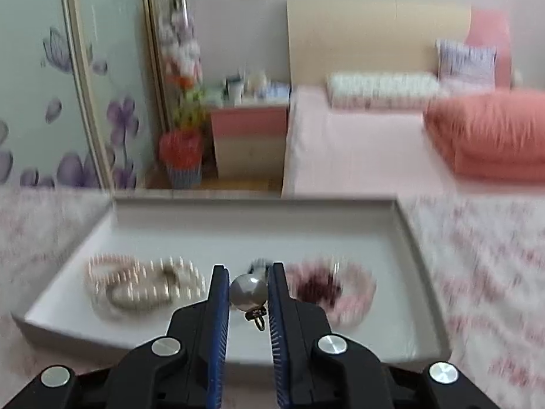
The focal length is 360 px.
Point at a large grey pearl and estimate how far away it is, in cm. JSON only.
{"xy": [247, 290], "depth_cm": 11.9}
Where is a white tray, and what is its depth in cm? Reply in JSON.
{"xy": [231, 231], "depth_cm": 38.7}
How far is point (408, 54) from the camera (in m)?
1.962
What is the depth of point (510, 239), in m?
0.321
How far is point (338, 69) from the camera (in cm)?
207.7
